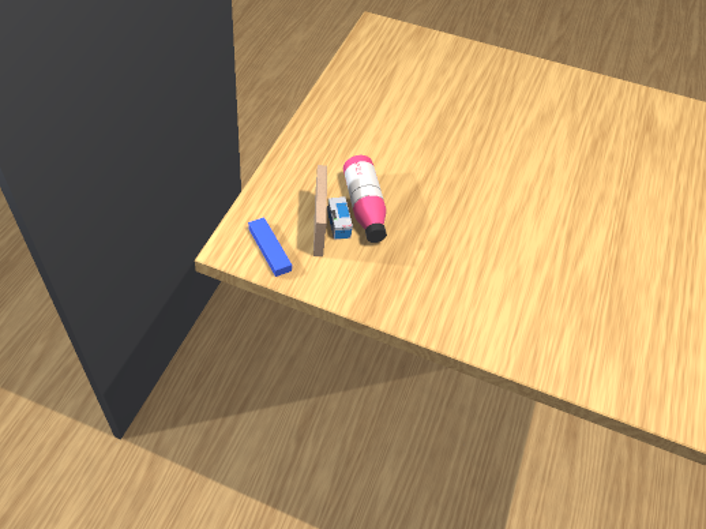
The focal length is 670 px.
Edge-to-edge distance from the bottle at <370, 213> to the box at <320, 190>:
3.7 centimetres
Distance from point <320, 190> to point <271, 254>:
11.7 centimetres
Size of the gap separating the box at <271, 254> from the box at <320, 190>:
4.1 centimetres
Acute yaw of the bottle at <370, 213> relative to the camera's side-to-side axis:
79 degrees
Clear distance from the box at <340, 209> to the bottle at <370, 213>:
0.9 centimetres
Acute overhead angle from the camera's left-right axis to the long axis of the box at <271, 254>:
62 degrees
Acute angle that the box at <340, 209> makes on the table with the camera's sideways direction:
79 degrees
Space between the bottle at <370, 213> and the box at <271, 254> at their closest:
12.0 centimetres
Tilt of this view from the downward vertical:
38 degrees
